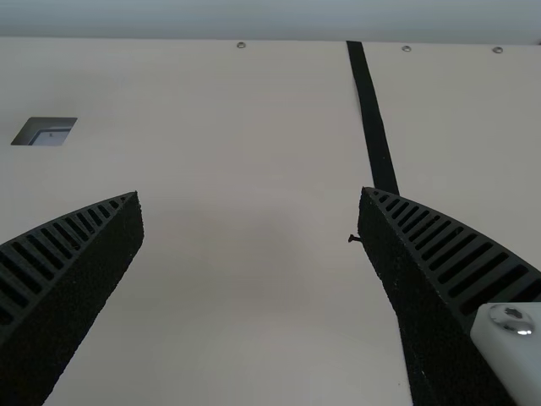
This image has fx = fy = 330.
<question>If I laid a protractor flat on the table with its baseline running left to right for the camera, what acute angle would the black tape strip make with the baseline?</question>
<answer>88°</answer>
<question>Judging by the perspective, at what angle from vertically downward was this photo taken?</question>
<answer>37°</answer>
